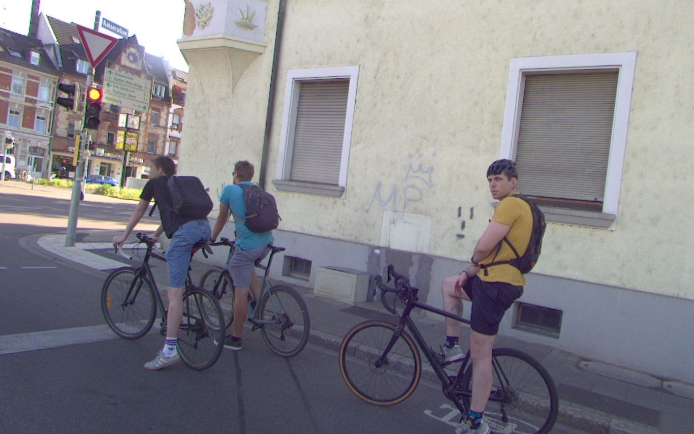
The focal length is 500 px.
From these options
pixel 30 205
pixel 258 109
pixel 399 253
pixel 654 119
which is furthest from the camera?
pixel 30 205

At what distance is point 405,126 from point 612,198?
3.07 m

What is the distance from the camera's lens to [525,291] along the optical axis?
134 inches

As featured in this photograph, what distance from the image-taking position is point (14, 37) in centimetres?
5626

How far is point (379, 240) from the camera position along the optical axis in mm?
7752

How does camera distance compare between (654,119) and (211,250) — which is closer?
(211,250)

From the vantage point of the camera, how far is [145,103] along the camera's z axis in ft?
37.1

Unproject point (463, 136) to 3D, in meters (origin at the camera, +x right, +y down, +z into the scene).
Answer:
(1.66, -1.10, 7.04)

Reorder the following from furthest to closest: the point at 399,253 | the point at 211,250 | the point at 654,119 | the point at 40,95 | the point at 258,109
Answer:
the point at 40,95
the point at 258,109
the point at 399,253
the point at 654,119
the point at 211,250

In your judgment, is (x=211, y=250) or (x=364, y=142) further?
(x=364, y=142)

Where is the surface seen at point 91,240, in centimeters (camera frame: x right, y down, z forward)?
(-575, 51, 1165)

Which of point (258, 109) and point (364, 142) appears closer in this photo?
point (364, 142)

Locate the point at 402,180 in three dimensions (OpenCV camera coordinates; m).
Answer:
(0.85, -0.54, 7.57)

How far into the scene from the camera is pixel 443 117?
23.7ft

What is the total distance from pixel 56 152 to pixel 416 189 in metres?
58.5

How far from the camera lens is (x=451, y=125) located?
7132mm

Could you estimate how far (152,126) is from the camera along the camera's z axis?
65828mm

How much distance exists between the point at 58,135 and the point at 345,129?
5844cm

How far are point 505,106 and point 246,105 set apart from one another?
4955 mm

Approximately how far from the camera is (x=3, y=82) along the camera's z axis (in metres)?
52.3

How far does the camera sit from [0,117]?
171 ft

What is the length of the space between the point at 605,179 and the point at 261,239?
168 inches

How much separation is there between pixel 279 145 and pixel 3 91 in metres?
55.5
